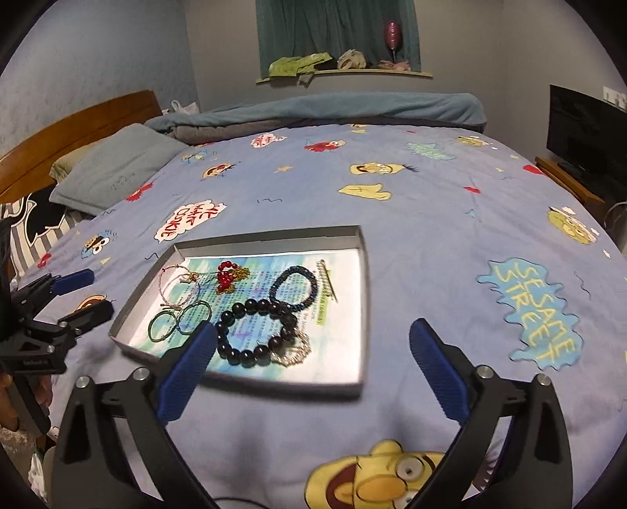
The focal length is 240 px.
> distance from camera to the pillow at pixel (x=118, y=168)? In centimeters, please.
Roughly 71.5 centimeters from the viewpoint.
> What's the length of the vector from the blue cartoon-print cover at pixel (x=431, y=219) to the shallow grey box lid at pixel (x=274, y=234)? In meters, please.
Estimated: 0.234 meters.
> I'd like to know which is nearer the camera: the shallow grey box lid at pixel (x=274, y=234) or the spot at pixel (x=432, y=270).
Going with the spot at pixel (x=432, y=270).
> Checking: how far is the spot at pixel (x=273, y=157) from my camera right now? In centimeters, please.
Depth: 69.8 centimeters.
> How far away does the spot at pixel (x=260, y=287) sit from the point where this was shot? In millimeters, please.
Somewhere near 281 millimeters.
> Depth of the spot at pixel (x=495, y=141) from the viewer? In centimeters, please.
Roughly 69.7 centimeters from the viewpoint.
